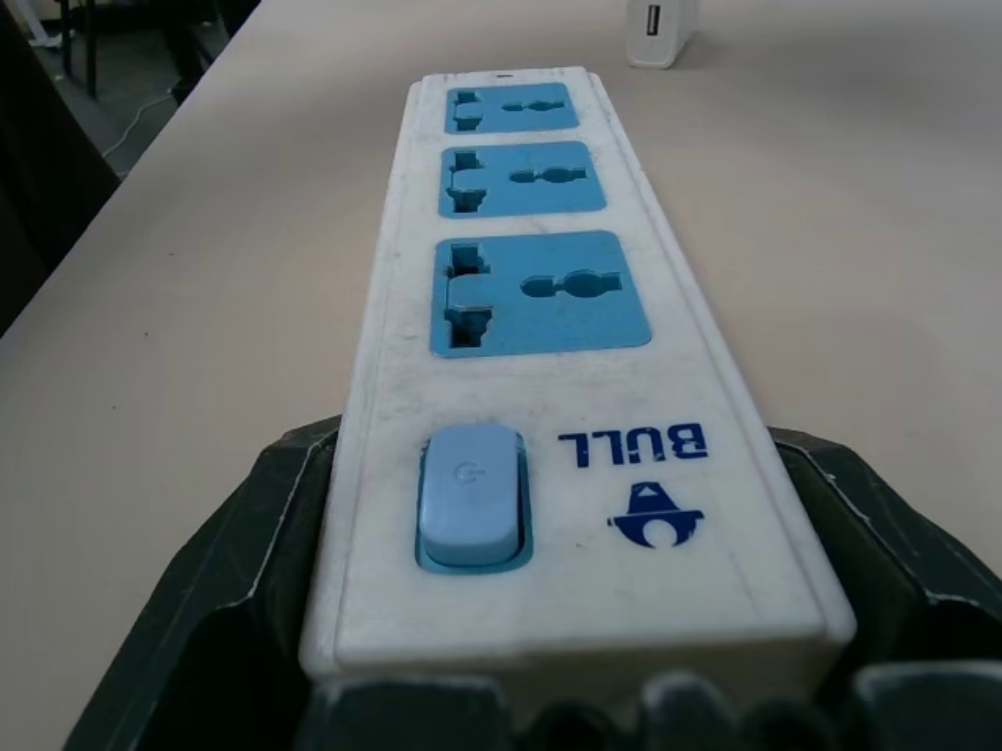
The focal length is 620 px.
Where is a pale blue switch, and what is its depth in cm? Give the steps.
Position in the image: (472, 495)
Edge pixels: (468, 424), (468, 565)
Apparent size = 565 - 424 = 141 px
Actual size: about 1.6 cm
Depth = focal length * actual size / apparent size = 620 * 1.6 / 141 = 7.0 cm
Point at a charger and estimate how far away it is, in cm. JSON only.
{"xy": [656, 32], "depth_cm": 26.1}
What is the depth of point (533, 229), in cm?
11.5
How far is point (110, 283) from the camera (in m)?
0.184
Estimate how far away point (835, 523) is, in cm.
6.7
